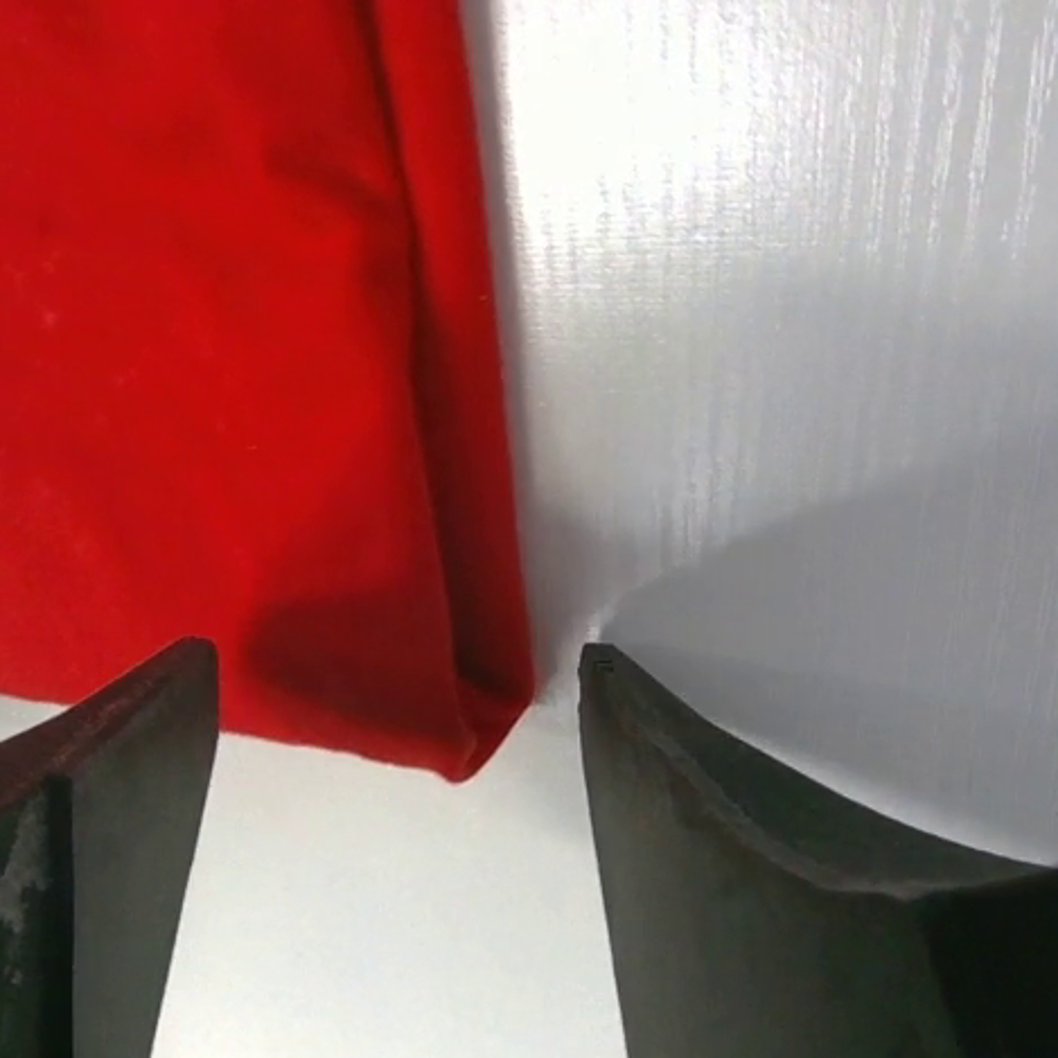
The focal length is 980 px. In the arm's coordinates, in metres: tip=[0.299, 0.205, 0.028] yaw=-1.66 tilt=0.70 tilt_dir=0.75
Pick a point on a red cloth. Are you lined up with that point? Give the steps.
Red cloth: pixel (32, 258)
Spot straight below the gripper: (422, 638)
Gap right in the image ≈ -0.077 m
Gap up in the image ≈ 0.053 m
Image right, in the arm's axes = (cos(yaw), sin(yaw)) = (cos(-1.66), sin(-1.66)) = (-0.089, -0.996)
Image up, in the arm's axes = (-sin(yaw), cos(yaw)) = (0.996, -0.089)
Move = gap right × image right + gap up × image up = -0.077 × (-0.089, -0.996) + 0.053 × (0.996, -0.089) = (0.060, 0.072) m
New position = tip + move = (0.299, 0.205) + (0.060, 0.072) = (0.359, 0.277) m
Length of the move = √(0.060² + 0.072²) = 0.094 m
Lined up (within 0.02 m)? 0.094 ≥ 0.02, so no
